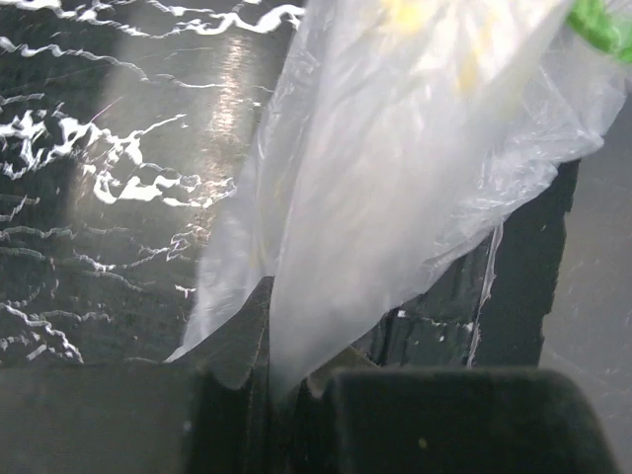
the spot at (x=2, y=165) camera range = 31.1 cm
depth of the spot at (x=179, y=64) = 32.1 cm
camera depth of the spot at (x=158, y=233) = 32.2 cm
the spot at (x=559, y=229) depth = 34.7 cm
distance from the spot at (x=559, y=229) to the spot at (x=179, y=64) = 32.3 cm
the spot at (x=49, y=301) range from camera = 31.6 cm
